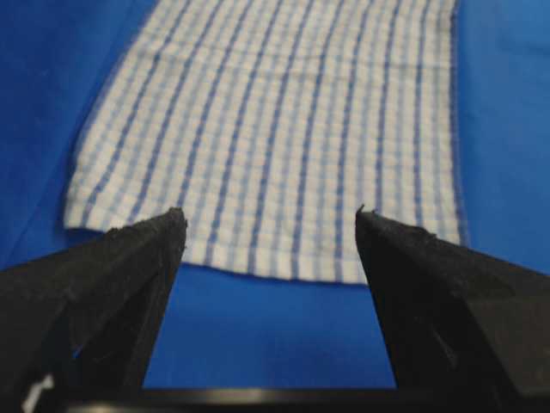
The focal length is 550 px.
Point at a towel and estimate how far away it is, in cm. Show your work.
Position in the image: (264, 116)
Opposite edges: (78, 141), (456, 141)
Apparent span = 456 - 78 = 378 px
True span ≈ 27.0 cm
Distance from the camera = focal length · true span / apparent span = 550 · 27.0 / 378 = 39.3 cm
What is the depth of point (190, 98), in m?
0.413
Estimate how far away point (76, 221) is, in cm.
33.9
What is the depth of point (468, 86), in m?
0.433
